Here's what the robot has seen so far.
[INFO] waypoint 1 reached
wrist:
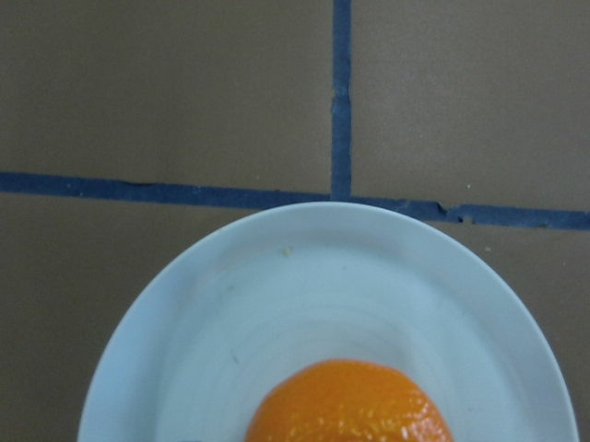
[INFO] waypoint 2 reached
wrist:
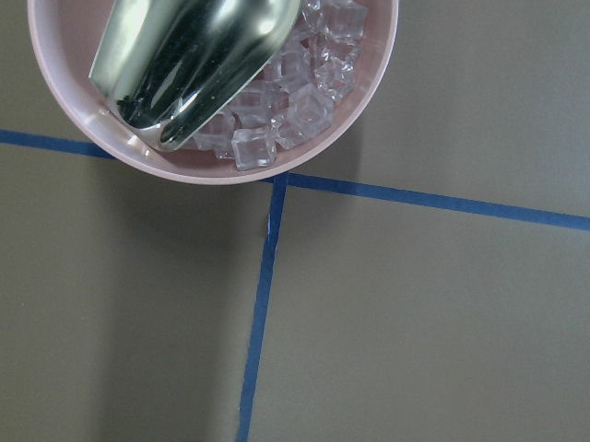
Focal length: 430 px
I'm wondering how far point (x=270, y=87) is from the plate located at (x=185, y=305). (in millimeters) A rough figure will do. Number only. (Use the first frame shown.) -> 115
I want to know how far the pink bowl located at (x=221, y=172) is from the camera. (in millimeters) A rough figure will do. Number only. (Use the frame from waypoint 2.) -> 259
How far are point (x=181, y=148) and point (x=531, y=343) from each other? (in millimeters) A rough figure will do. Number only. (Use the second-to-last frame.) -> 178
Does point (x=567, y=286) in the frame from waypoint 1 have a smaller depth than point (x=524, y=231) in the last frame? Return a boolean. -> True
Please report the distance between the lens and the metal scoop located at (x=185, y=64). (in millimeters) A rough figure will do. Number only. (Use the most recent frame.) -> 254
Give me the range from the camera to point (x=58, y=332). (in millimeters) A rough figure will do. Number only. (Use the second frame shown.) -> 326
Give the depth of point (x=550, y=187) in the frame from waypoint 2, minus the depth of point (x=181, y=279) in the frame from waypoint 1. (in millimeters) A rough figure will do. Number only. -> 158
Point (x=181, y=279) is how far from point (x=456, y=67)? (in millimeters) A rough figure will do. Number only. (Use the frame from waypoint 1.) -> 176
